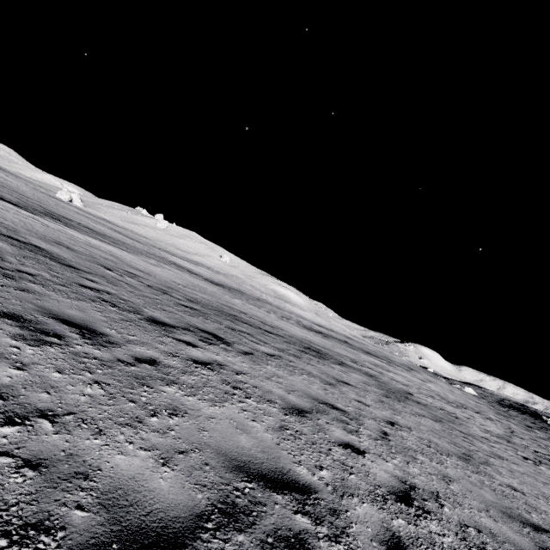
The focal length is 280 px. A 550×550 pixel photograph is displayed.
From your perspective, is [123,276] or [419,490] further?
[123,276]

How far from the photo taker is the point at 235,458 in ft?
10.5

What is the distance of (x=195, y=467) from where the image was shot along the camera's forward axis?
277 centimetres

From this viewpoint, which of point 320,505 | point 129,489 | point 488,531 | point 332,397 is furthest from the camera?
point 332,397

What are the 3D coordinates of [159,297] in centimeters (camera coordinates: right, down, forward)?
(-438, 86, 1042)

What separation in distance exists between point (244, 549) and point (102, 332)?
4203 millimetres

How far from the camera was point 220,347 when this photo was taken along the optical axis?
7539mm

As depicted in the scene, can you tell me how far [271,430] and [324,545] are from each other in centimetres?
176

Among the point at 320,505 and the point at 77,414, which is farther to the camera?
the point at 320,505

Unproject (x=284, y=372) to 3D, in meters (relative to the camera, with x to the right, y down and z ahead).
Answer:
(0.26, 2.85, 8.03)

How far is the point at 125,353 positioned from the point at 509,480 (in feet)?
34.4

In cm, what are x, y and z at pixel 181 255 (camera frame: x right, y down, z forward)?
(-2231, -463, 6581)

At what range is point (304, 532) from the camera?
2.59 meters

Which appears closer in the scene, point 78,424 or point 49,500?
point 49,500

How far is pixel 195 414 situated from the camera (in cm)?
372

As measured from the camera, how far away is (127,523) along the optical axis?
1923 mm

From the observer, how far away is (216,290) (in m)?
26.5

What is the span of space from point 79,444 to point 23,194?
1793 inches

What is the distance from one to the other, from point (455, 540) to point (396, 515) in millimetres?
890

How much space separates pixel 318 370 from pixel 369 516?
7355mm

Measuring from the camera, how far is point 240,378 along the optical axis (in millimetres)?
5875

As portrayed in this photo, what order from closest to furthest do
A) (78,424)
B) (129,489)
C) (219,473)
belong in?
(129,489), (78,424), (219,473)

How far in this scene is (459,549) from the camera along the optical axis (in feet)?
11.3
